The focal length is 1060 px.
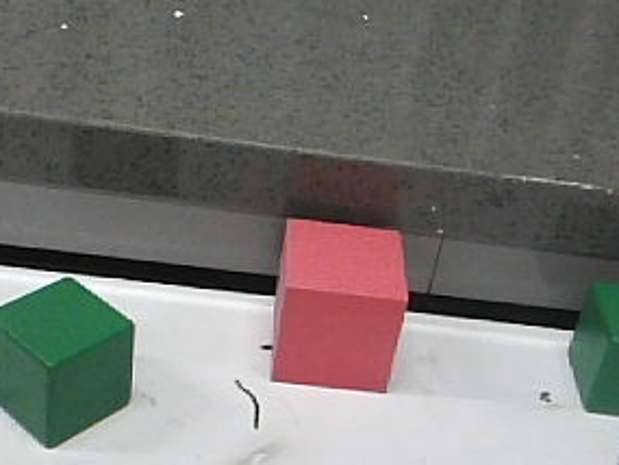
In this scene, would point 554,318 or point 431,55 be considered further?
point 431,55

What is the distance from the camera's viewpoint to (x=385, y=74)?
2.069 ft

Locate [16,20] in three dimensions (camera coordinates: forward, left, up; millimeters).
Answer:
(618, 170, 123)

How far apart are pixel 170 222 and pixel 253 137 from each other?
0.068 meters

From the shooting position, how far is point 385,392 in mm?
538

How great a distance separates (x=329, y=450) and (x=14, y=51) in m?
0.279

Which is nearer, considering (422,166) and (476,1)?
(422,166)

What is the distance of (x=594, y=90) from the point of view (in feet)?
2.140

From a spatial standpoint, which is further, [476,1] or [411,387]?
[476,1]

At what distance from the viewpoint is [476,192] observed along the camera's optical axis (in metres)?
0.553

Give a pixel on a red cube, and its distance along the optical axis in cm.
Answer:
(342,305), 50.5 cm

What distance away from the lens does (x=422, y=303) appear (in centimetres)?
60.2

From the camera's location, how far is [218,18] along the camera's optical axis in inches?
26.09

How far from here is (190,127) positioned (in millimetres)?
543

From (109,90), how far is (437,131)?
0.177m

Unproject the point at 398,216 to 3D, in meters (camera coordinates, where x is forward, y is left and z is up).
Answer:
(0.564, -0.047, 0.009)

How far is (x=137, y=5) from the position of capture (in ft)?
2.179

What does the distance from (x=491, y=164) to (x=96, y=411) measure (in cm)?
23.6
